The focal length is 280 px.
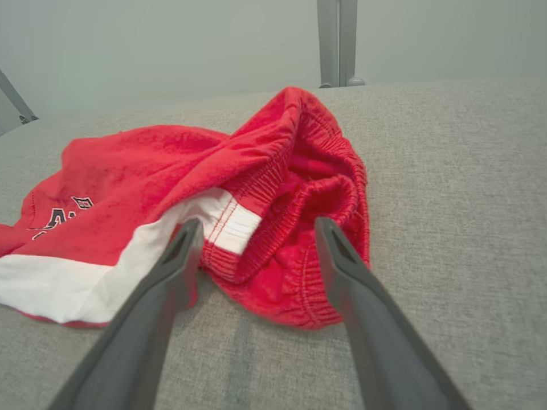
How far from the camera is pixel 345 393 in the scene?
12.1cm

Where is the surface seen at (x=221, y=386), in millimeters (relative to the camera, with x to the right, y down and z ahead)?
(-24, 84, 127)

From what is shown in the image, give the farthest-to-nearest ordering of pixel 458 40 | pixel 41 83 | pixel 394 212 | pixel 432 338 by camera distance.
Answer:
pixel 41 83
pixel 458 40
pixel 394 212
pixel 432 338

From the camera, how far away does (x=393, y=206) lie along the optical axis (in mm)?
180

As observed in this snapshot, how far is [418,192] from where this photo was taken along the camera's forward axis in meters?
0.186

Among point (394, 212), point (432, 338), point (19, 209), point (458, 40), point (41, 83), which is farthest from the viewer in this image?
point (41, 83)

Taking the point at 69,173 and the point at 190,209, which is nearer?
the point at 190,209

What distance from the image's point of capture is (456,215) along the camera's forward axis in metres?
0.170

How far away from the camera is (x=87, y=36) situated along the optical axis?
606 millimetres

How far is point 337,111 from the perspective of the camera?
277 millimetres

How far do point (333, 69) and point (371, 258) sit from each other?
0.540 meters

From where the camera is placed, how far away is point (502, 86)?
10.57 inches

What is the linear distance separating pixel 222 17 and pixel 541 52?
55.7 centimetres

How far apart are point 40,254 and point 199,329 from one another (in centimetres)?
11.9

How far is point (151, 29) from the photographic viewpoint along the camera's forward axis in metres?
0.572

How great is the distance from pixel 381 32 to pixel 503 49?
204 millimetres

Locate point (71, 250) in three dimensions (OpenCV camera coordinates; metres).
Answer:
(-0.128, 0.029, 0.166)

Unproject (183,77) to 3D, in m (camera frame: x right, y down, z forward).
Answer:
(-0.212, -0.300, 0.641)

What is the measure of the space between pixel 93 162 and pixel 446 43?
604mm

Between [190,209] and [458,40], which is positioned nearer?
[190,209]

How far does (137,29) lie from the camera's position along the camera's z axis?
0.575m

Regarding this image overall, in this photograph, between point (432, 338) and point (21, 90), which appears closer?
point (432, 338)

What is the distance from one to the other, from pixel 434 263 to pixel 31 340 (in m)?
0.236
